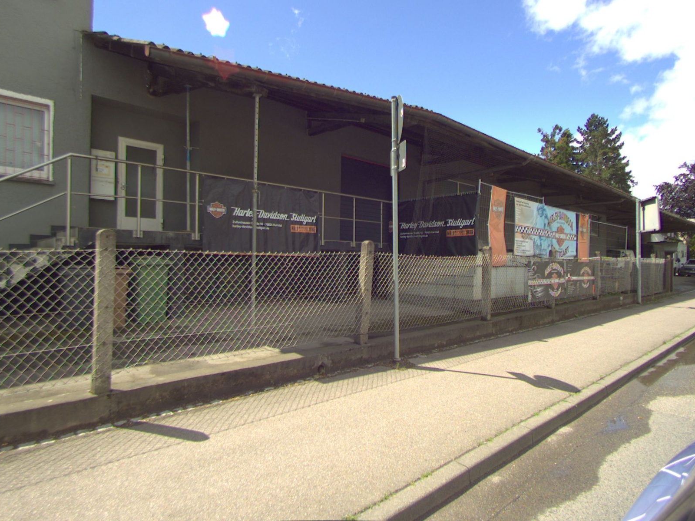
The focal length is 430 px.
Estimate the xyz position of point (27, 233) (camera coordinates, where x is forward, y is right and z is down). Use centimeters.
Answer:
(716, -549, -45)

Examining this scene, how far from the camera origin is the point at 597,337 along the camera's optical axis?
7816mm

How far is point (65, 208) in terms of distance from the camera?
298 inches

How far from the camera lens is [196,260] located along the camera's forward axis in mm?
9283

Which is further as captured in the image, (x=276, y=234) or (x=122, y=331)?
(x=276, y=234)

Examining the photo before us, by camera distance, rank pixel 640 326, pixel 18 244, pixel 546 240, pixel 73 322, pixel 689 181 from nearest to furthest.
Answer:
pixel 73 322, pixel 18 244, pixel 640 326, pixel 546 240, pixel 689 181

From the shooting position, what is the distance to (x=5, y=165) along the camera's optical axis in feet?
23.4

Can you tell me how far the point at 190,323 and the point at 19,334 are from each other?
2.27 meters

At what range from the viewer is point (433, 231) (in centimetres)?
1024

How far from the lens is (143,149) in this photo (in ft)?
34.3

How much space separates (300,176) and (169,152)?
331 centimetres

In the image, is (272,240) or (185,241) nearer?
(185,241)

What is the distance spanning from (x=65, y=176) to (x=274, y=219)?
12.6 feet

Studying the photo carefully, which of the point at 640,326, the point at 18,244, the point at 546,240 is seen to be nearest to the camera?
the point at 18,244

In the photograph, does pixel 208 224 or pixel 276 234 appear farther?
pixel 276 234

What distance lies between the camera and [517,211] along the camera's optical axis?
10.9 meters

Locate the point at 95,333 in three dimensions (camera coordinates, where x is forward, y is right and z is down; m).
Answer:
(5.98, -3.58, 1.00)

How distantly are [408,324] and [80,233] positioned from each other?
5.43 m

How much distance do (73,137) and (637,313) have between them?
13298 mm

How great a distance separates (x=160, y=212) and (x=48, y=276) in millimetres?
6571

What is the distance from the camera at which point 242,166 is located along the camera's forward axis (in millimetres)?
10078

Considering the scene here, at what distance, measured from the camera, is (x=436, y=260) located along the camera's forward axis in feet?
33.7

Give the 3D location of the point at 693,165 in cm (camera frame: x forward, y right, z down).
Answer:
(6679, 5179, -1372)
